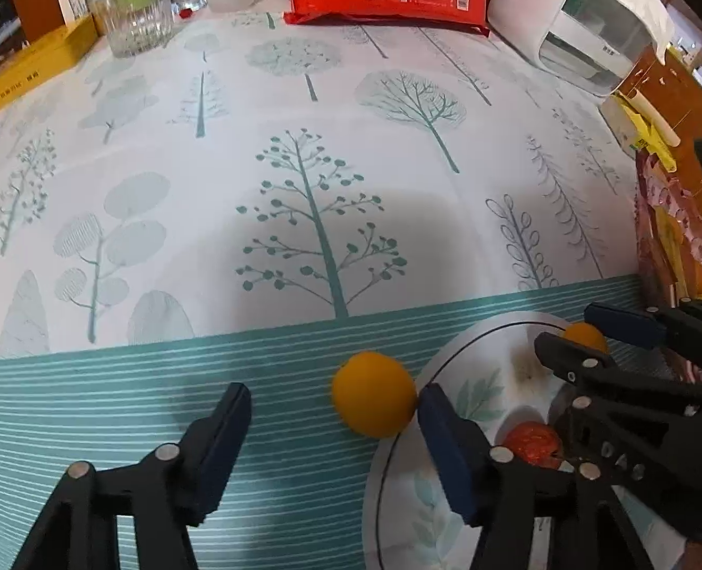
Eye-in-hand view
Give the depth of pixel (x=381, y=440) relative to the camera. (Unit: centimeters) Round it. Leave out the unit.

13

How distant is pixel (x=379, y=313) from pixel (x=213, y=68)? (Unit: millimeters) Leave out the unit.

246

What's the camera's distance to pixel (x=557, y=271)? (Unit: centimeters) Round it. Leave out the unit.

19

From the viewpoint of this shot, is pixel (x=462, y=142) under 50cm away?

yes

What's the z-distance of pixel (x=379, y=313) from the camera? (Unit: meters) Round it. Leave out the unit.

0.15

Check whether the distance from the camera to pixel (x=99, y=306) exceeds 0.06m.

yes

